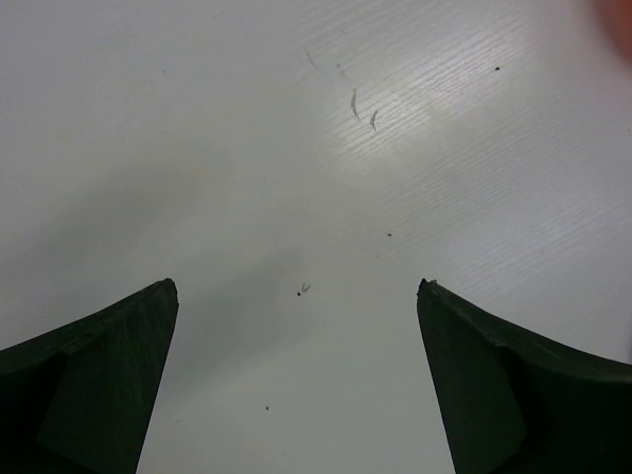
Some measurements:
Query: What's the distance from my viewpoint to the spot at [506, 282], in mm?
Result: 307
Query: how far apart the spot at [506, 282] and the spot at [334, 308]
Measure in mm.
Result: 130
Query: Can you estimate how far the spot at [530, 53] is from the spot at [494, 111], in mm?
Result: 45
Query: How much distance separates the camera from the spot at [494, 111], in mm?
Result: 284
